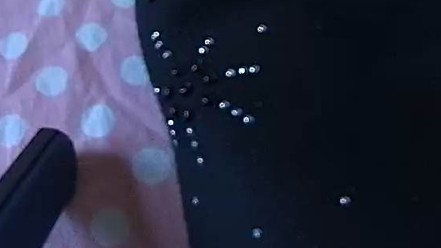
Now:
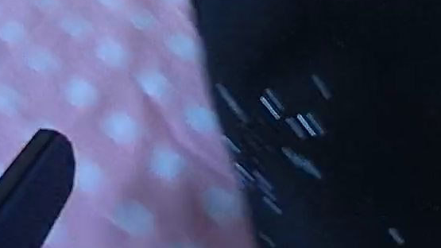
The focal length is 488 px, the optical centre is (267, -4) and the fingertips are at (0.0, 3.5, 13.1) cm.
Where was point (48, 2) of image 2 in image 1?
out of view
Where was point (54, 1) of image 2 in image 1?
out of view
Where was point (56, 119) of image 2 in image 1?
out of view
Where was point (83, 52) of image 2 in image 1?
[23, 6]
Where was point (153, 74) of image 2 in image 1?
[93, 27]
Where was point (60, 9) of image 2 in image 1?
out of view
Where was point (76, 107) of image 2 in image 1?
[10, 61]
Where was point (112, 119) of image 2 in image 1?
[45, 73]
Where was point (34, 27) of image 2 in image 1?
out of view
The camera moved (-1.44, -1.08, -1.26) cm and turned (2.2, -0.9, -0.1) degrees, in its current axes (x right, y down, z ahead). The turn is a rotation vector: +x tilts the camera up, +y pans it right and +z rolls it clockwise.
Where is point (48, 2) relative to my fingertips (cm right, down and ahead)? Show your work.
In image 1: out of view, so can't triangulate
Depth ≈ 17.5 cm
Right of the camera ≈ -8.5 cm
Down from the camera ≈ 0.3 cm
Offset = (right, down, depth) − fingertips = (-8.5, 0.3, 17.5) − (0.0, 3.5, 13.1) = (-8.5, -3.2, 4.4) cm
Would closing now pinch that exact spot? no
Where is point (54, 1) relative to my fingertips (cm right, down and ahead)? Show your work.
In image 1: out of view, so can't triangulate
Depth ≈ 17.6 cm
Right of the camera ≈ -8.3 cm
Down from the camera ≈ 0.2 cm
Offset = (right, down, depth) − fingertips = (-8.3, 0.2, 17.6) − (0.0, 3.5, 13.1) = (-8.3, -3.3, 4.5) cm
Would closing now pinch that exact spot? no
